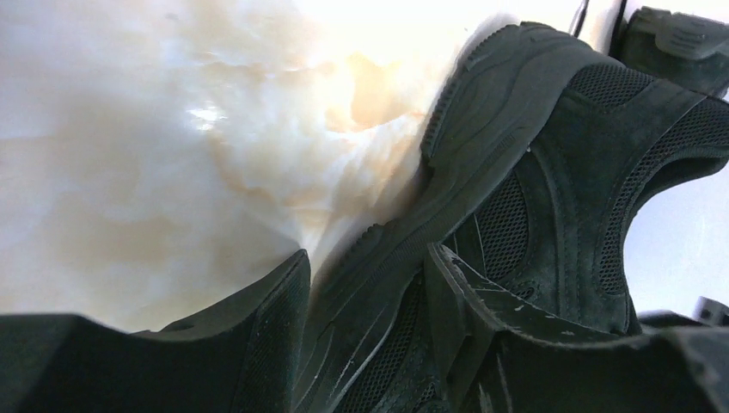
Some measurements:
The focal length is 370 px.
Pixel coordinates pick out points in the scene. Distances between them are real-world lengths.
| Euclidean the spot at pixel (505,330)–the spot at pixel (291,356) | 6.5cm |
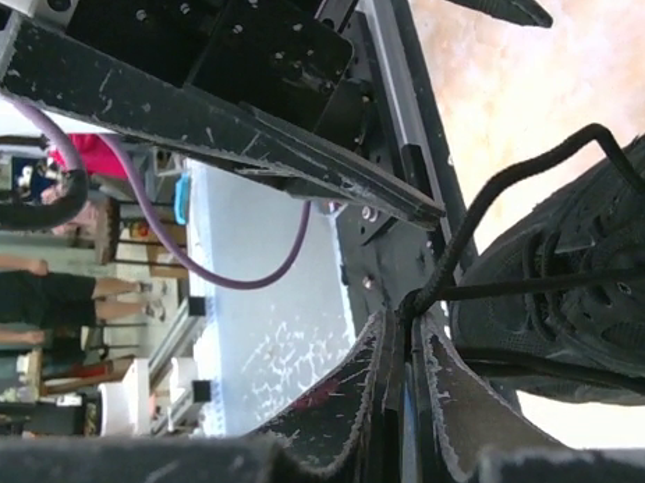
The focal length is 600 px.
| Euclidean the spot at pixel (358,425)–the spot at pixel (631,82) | 25.6cm |
